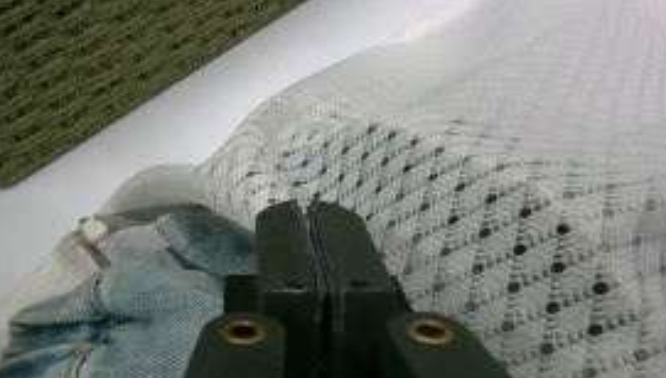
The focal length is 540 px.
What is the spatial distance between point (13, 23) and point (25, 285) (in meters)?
0.14

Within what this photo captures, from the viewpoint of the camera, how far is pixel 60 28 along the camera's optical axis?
0.918 feet

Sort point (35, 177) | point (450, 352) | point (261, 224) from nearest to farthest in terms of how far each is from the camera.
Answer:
point (450, 352), point (261, 224), point (35, 177)

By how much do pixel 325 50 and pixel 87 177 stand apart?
16.9 centimetres

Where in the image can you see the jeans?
(116,325)

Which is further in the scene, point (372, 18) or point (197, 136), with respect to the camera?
point (372, 18)

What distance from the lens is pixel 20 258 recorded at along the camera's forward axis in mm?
265

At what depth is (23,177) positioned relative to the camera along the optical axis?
0.30 m

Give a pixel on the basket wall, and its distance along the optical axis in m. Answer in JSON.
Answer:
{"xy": [106, 18], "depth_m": 0.296}

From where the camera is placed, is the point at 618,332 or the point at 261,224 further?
the point at 618,332

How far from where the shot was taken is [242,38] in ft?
1.21

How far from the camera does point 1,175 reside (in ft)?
0.96

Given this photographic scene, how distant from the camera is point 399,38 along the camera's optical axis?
0.34 m

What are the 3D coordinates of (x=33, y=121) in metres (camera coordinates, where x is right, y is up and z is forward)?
(-0.174, 0.040, 0.292)

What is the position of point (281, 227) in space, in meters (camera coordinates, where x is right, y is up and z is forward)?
(-0.010, -0.007, 0.098)

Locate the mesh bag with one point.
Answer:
(534, 165)

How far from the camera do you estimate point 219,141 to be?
0.31 metres

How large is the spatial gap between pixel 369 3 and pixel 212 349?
34.8cm

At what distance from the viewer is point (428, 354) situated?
0.07 meters
